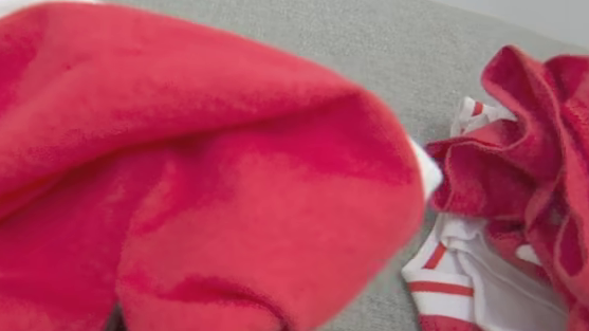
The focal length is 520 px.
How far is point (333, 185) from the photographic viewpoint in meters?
0.092

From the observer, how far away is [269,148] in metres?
0.093

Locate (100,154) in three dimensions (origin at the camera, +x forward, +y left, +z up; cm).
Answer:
(9.0, 3.5, 0.2)

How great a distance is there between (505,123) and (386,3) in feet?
0.576

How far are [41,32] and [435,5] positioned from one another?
0.318 m

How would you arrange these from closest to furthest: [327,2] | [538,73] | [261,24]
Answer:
[538,73]
[261,24]
[327,2]

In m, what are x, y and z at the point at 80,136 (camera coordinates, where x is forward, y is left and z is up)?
(0.086, 0.037, 0.005)

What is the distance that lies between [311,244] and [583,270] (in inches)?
3.85

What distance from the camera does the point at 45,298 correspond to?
9.0 centimetres

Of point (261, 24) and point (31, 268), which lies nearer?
point (31, 268)

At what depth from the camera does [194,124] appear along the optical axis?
8.9 centimetres

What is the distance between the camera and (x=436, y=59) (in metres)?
0.309

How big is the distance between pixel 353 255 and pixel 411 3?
30.6cm

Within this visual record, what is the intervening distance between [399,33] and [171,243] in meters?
0.261

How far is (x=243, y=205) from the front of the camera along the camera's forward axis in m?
0.085

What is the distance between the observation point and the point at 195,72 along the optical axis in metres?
0.089

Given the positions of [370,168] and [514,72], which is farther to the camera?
[514,72]

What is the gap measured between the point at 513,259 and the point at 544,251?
19 mm

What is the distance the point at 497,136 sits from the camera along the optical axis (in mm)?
189

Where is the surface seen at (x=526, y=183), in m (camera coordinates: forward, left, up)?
(0.187, -0.071, -0.007)

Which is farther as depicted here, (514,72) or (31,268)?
(514,72)

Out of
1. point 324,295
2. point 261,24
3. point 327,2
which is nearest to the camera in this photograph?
point 324,295

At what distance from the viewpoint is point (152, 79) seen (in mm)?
87
